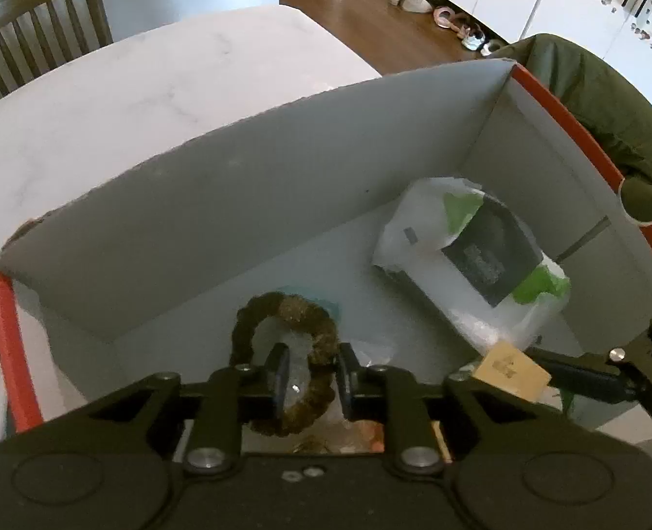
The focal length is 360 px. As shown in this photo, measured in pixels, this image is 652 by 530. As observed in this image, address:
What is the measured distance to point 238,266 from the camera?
0.196 meters

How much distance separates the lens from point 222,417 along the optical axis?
0.074 m

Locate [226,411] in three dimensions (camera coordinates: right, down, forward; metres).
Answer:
(-0.023, 0.034, 0.077)

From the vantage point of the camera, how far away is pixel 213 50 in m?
0.288

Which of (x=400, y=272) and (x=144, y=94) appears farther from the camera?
(x=144, y=94)

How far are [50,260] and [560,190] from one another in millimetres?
252

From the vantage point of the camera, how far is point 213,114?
0.254 meters

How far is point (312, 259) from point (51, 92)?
1.076 ft

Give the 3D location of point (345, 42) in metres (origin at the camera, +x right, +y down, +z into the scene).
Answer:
(0.100, -1.046, 1.484)

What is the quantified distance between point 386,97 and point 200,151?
8.2 centimetres

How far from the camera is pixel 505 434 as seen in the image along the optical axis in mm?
64

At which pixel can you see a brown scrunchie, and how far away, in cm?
(286, 316), 14.6 cm

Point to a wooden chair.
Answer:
(31, 29)

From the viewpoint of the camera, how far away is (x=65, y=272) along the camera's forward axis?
0.113 m

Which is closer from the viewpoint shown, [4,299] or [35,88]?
[4,299]

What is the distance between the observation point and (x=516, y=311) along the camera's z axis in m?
0.163

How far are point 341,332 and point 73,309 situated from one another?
0.454 ft

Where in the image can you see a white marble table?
(128, 97)

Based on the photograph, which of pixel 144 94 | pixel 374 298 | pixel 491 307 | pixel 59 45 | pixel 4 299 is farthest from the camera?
pixel 59 45

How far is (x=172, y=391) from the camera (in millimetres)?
85

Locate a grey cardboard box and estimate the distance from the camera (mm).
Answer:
(226, 209), 149 mm

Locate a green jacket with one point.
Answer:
[615, 121]
